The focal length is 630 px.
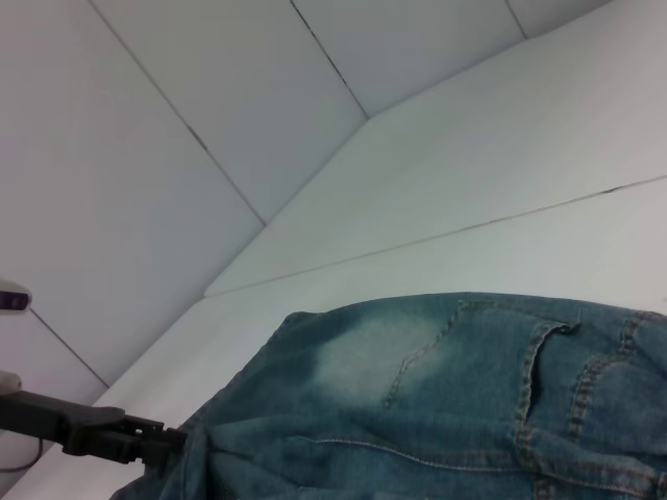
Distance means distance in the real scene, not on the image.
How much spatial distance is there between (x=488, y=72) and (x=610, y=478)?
0.953m

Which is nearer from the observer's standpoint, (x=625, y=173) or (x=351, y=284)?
(x=625, y=173)

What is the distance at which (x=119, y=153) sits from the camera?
99.6 cm

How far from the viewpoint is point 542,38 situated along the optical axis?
3.468ft

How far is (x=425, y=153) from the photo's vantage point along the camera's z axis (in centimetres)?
92.7

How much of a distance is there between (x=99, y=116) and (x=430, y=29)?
593 millimetres

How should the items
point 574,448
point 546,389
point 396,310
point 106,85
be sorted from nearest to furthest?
1. point 574,448
2. point 546,389
3. point 396,310
4. point 106,85

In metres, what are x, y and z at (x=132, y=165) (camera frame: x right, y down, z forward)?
(-0.328, -0.138, 1.009)

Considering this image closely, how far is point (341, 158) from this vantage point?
4.102 feet

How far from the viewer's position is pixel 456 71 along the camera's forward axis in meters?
1.180

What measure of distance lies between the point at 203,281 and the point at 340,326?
1.801ft

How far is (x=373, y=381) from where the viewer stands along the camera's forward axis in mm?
467

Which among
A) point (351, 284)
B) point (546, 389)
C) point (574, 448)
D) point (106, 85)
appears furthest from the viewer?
point (106, 85)

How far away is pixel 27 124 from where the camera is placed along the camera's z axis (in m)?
0.911

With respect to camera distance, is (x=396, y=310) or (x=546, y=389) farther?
(x=396, y=310)

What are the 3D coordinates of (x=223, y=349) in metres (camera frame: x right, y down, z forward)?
(-0.142, 0.121, 0.779)

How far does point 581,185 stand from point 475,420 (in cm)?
33.6

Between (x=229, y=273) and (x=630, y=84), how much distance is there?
2.151ft

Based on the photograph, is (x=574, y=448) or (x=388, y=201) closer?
(x=574, y=448)

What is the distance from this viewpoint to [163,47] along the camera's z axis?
3.473ft

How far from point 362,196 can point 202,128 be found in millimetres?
334

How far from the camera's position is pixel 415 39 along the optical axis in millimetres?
1174

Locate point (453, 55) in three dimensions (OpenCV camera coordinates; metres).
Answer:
(0.210, -0.359, 1.160)
